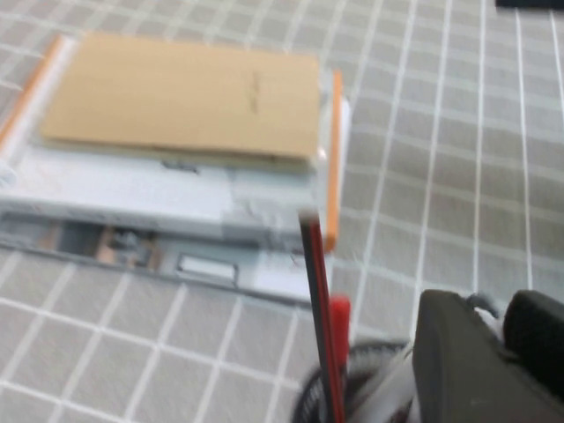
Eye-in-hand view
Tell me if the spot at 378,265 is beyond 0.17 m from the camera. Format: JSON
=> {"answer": true}
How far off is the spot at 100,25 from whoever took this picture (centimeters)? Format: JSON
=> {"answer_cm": 53.5}
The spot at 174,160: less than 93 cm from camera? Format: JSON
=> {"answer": true}
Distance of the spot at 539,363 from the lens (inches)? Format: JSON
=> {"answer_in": 4.0}
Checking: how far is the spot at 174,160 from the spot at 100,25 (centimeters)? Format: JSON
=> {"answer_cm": 22.4}
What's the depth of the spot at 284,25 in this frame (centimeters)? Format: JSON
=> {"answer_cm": 56.0}
